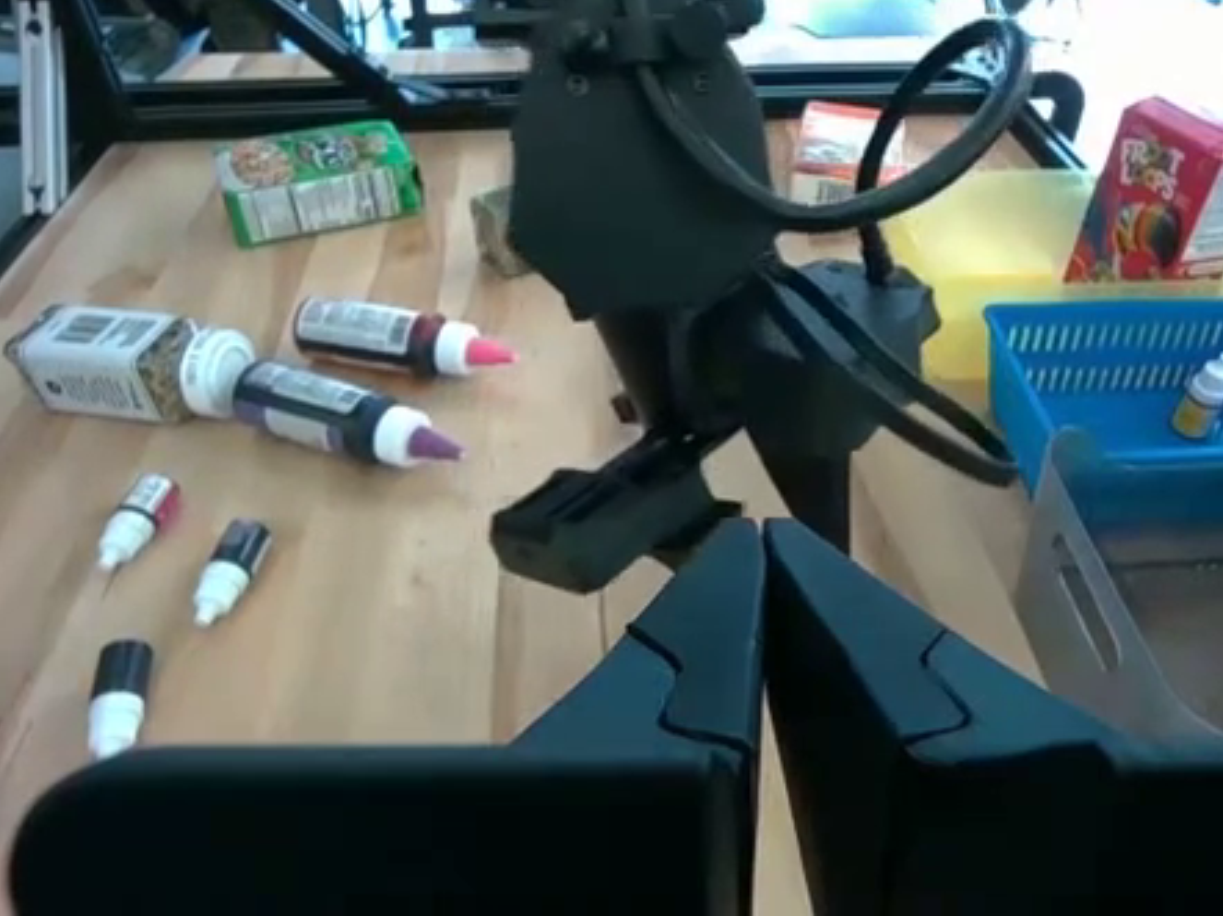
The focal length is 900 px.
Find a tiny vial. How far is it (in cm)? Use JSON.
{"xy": [244, 541], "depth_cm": 38.3}
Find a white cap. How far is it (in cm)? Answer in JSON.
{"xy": [219, 350], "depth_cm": 44.2}
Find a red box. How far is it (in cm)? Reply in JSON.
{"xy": [1191, 167], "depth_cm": 45.4}
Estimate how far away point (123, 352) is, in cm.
43.5
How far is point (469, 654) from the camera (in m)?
0.363
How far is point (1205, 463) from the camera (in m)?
0.373
